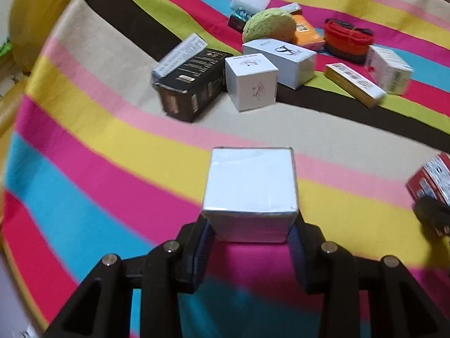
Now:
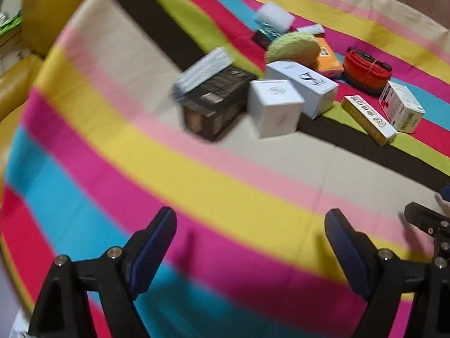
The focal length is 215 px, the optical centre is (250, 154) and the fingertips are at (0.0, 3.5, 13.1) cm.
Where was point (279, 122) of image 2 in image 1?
[256, 93]
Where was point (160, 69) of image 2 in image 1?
[140, 63]
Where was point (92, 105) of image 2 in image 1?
[79, 105]
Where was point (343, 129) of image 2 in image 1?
[327, 96]
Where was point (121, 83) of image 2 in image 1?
[104, 81]
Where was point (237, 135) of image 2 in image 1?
[217, 113]
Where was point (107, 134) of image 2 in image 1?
[95, 129]
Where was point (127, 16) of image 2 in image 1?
[105, 20]
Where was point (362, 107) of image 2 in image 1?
[345, 72]
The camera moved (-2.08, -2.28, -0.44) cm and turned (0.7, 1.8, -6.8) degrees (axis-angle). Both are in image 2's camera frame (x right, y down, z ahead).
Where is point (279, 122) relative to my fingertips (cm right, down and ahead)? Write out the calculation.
Match in image 1: (256, 93)
Lens distortion: too large to triangulate
Depth ≈ 19.9 cm
Right of the camera = (x − centre x) × depth ÷ focal length = (279 − 250) × 19.9 ÷ 215 = 2.7 cm
Down from the camera = (y − centre y) × depth ÷ focal length = (122 − 154) × 19.9 ÷ 215 = -3.0 cm
Offset = (right, down, depth) − fingertips = (2.7, -3.0, 19.9) − (0.0, 3.5, 13.1) = (2.7, -6.5, 6.8) cm
Between the fingers? no
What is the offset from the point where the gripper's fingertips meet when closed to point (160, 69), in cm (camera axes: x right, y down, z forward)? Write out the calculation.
Match in image 1: (140, 63)
Lens distortion: too large to triangulate
Depth ≈ 21.4 cm
Right of the camera ≈ -10.2 cm
Down from the camera ≈ -9.6 cm
Offset = (right, down, depth) − fingertips = (-10.2, -9.6, 21.4) − (0.0, 3.5, 13.1) = (-10.2, -13.1, 8.3) cm
Between the fingers? no
